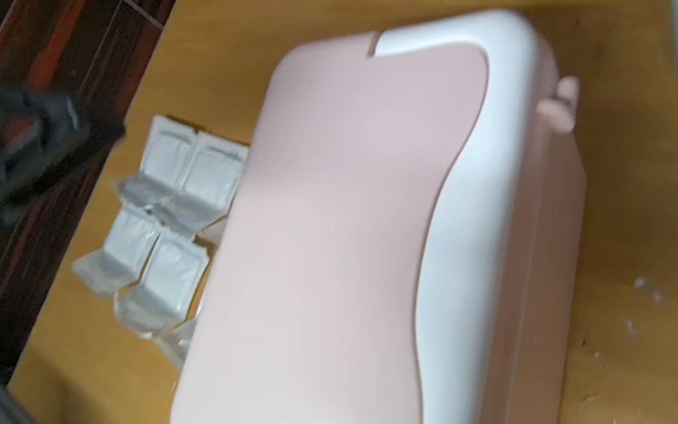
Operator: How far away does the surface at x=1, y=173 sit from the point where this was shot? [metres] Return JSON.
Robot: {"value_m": 0.167}
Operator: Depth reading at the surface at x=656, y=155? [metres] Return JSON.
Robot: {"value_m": 0.283}
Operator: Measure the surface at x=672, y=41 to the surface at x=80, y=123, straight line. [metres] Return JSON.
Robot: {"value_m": 0.342}
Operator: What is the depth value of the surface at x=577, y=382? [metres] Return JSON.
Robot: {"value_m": 0.271}
